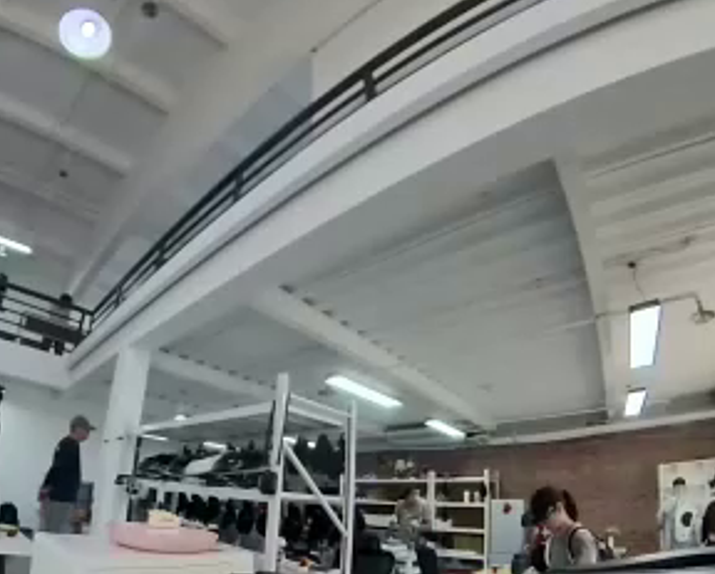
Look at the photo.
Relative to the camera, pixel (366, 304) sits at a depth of 10ft.
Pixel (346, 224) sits 6ft from the camera.
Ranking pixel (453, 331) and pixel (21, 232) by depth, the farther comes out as pixel (21, 232).
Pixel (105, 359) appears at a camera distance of 10ft.
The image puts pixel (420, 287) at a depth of 9ft.
